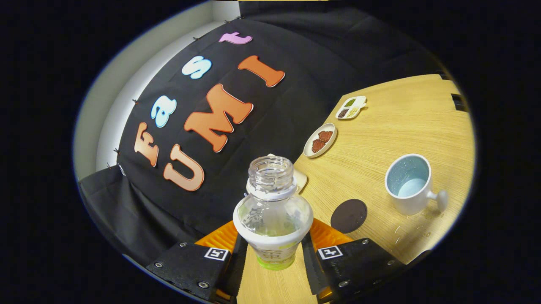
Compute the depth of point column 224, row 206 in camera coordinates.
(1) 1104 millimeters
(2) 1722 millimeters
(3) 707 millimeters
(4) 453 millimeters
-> 3
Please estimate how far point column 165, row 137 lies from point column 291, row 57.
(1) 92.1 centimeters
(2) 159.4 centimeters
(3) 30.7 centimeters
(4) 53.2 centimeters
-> 1
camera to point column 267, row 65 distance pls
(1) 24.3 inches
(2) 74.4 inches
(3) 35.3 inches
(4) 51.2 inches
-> 1
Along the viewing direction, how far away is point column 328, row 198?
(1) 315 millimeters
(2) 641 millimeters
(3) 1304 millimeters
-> 1
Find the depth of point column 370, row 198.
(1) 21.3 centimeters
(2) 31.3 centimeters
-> 1
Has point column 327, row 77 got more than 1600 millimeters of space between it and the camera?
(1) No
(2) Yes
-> 1
